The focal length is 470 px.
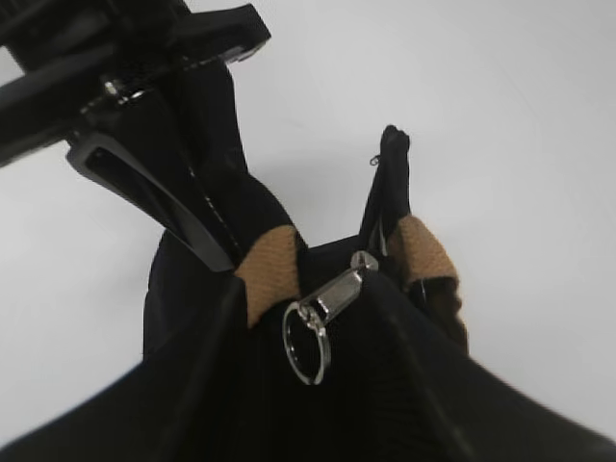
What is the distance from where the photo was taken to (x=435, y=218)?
354 mm

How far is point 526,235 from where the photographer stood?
35.3 centimetres

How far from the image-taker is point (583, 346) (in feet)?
1.066

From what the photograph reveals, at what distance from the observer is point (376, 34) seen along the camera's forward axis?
0.412m

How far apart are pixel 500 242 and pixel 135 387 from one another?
0.325 m

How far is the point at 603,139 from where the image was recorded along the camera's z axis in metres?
0.384

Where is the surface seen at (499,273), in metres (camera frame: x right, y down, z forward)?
(0.136, 0.044, 0.342)

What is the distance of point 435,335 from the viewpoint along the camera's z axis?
0.294ft

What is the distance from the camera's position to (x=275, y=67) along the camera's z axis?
0.396 meters

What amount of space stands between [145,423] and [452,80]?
39.1cm

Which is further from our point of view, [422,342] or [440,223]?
[440,223]

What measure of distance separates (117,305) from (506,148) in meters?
0.314

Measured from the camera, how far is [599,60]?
41.2 centimetres

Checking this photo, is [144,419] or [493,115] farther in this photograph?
[493,115]

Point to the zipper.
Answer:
[332,295]

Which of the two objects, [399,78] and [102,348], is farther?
[399,78]

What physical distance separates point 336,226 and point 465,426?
0.943 feet

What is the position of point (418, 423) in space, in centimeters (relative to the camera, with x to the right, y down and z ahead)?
(1.7, 3.3, 7.4)
